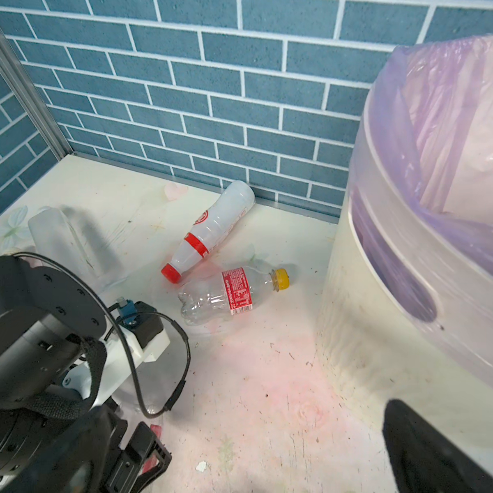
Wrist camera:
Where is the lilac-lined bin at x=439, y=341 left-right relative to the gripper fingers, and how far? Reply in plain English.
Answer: Estimate: 10.3cm right.
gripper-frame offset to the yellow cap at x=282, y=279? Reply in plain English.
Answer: Go 6.2cm right, 13.0cm down and 29.7cm forward.
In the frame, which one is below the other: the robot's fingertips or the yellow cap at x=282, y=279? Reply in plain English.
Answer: In the frame, the robot's fingertips are below the yellow cap at x=282, y=279.
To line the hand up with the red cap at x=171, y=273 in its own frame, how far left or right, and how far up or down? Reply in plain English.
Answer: Move 11.5cm left and 14.1cm down.
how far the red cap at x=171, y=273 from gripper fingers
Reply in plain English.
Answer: 37.9cm in a straight line.
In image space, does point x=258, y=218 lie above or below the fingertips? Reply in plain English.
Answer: Point x=258, y=218 appears above the fingertips in the 2D image.
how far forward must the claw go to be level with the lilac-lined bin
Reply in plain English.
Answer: Approximately 4.9cm.
